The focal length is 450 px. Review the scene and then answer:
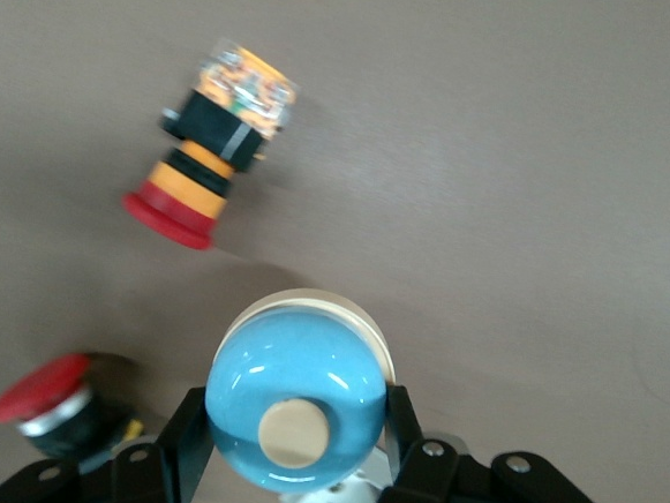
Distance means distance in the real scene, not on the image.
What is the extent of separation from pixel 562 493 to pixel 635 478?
21.4 centimetres

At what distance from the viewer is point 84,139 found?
0.610ft

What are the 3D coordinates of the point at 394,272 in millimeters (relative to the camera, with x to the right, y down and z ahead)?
(29, 10, 215)

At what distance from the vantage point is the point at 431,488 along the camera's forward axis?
97mm

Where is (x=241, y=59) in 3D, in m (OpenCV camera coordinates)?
(-0.035, -0.072, 0.166)

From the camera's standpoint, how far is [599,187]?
0.729 feet

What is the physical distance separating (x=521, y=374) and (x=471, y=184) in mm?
104

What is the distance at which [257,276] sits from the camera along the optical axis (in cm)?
20.7

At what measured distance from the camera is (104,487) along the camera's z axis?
0.350ft

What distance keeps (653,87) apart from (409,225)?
137mm

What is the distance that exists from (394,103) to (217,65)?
80 millimetres

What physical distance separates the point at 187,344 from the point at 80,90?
12.0cm

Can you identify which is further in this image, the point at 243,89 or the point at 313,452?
the point at 243,89

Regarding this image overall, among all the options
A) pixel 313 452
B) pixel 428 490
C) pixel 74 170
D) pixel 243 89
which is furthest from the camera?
pixel 74 170

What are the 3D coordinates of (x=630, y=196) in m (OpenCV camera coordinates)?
(0.149, -0.028, 0.225)

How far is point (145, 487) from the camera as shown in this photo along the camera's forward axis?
3.81 inches

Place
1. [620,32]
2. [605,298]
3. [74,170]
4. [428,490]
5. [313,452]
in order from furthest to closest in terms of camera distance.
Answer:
[605,298] → [620,32] → [74,170] → [313,452] → [428,490]

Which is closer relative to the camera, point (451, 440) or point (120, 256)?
point (120, 256)

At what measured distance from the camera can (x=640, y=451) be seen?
25.2 centimetres

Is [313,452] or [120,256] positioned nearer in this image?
[313,452]

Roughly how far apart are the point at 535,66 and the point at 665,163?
0.281 ft

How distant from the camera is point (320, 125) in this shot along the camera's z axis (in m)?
0.199

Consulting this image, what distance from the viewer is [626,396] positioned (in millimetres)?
245
